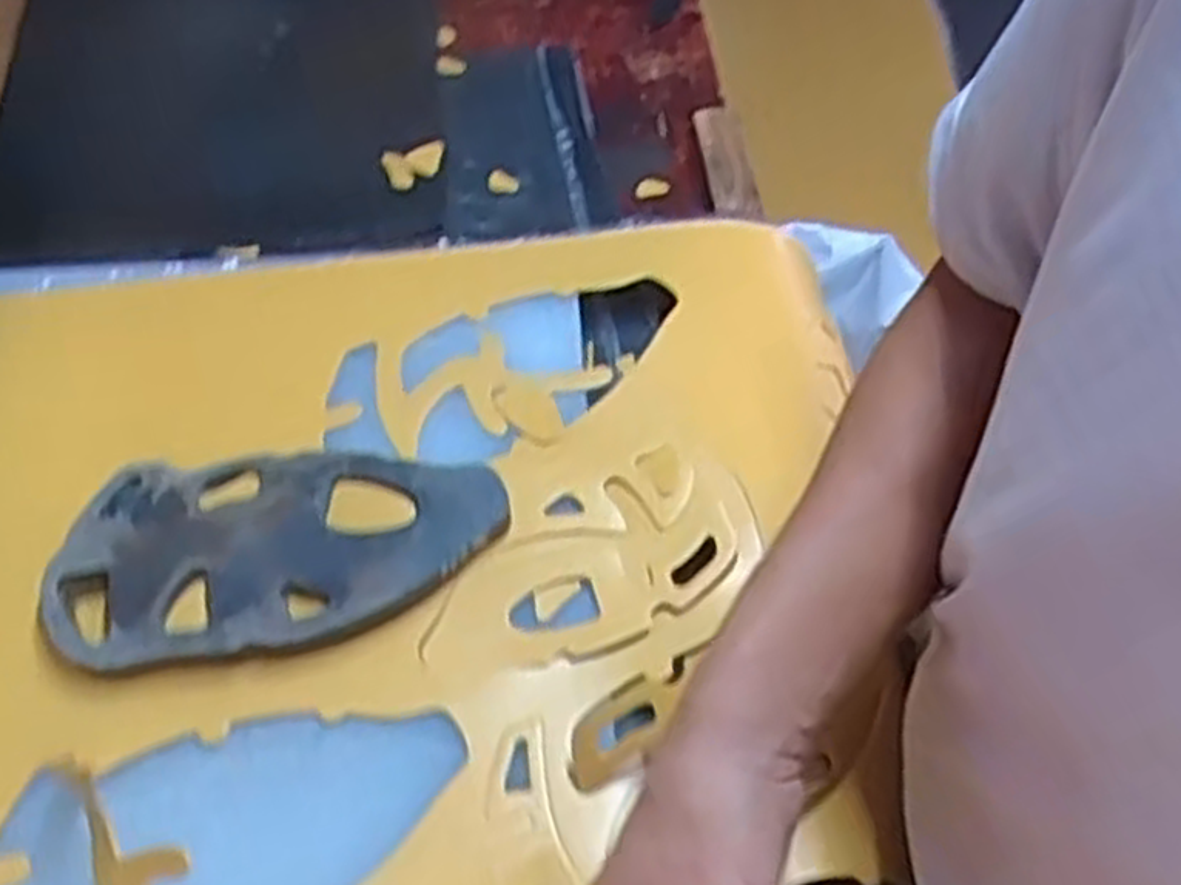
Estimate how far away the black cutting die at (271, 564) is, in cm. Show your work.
Edge pixels: (41, 582), (508, 525)
Actual span: about 24.0 cm
Span in the image = sqrt((508 - 41)^2 + (582 - 525)^2) = 470 px
Focal length: about 1170 px
Depth = focal length * actual span / span in the image = 1170 * 24.0 / 470 = 59.7 cm
